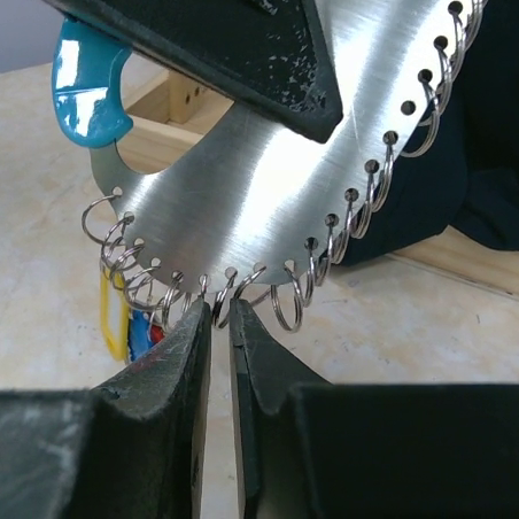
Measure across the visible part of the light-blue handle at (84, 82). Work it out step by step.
Actual size ~ 2.3 cm
Endpoints: (52, 83), (119, 82)
Size in pixels = sqrt((119 - 52)**2 + (83 - 82)**2) = 67 px
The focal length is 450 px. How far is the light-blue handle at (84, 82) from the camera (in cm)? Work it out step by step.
Depth = focal length * actual size / size in pixels = 450 * 2.3 / 67 = 15.4 cm
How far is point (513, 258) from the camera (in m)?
0.316
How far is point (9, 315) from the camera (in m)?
0.302
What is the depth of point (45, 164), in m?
0.430
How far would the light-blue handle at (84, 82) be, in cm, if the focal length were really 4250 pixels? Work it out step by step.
Depth = focal length * actual size / size in pixels = 4250 * 2.3 / 67 = 145.9 cm
